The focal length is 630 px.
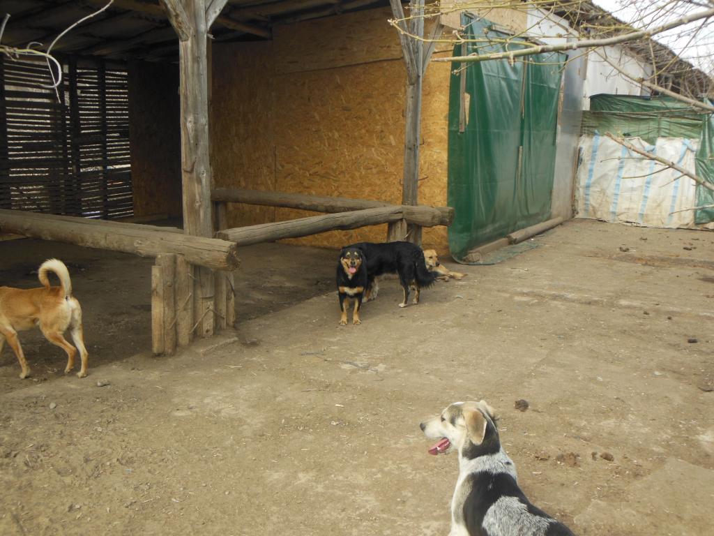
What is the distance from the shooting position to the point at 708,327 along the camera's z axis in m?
6.63

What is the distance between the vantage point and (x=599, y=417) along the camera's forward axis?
4477mm

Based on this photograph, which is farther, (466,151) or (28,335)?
(466,151)

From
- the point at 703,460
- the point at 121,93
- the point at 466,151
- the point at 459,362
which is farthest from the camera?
the point at 121,93

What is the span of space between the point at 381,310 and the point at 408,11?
4.59 metres

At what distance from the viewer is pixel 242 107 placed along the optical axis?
11781mm

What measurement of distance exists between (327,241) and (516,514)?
872 centimetres

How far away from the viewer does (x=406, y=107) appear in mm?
8867

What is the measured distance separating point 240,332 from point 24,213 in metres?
2.90

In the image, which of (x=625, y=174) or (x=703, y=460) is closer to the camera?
(x=703, y=460)

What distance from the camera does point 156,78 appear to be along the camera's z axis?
46.6ft

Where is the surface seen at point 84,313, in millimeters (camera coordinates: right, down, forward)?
(-3031, 499, 7020)

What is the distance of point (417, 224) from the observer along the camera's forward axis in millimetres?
8828

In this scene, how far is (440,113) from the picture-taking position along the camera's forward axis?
9555 mm

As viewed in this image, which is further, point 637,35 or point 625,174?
point 625,174

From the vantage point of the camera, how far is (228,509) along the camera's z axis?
3342 millimetres

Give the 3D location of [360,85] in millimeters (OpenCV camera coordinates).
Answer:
(62, -2947, 10219)

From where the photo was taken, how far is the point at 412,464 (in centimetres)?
383

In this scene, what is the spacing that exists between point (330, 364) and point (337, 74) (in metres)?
6.35

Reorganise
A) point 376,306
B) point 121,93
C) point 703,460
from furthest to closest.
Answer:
1. point 121,93
2. point 376,306
3. point 703,460

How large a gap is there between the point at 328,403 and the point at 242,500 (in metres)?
1.37

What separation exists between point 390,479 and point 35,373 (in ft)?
11.0

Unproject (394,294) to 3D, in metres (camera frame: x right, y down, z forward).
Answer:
(0.49, 0.34, 8.23)
